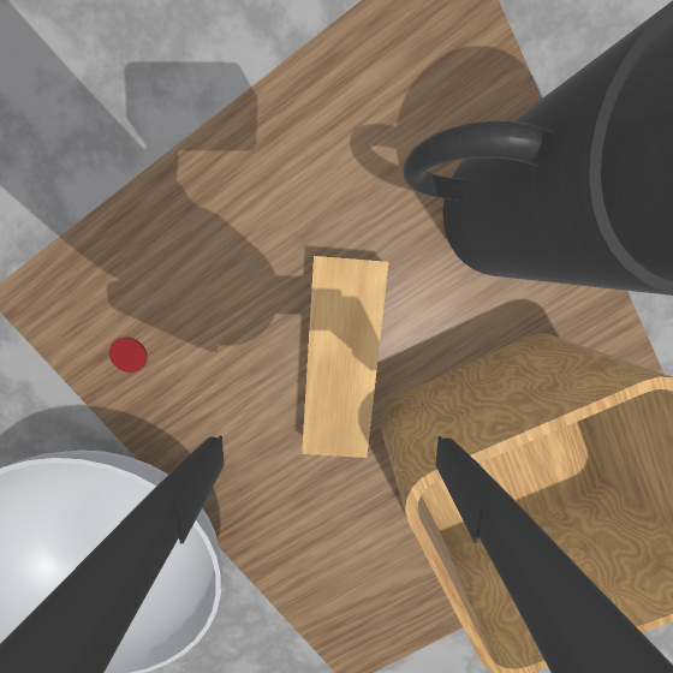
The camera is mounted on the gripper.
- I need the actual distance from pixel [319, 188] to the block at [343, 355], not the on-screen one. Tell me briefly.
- About 98 millimetres.
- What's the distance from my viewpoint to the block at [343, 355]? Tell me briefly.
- Depth: 191 millimetres.
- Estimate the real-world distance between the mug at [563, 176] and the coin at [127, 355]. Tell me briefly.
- 236 millimetres or so.
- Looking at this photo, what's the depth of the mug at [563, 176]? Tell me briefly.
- It's 94 millimetres away.
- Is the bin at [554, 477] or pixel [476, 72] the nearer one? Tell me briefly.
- Pretty sure it's pixel [476, 72].
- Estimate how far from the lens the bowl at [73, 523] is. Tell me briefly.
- Roughly 233 millimetres from the viewpoint.
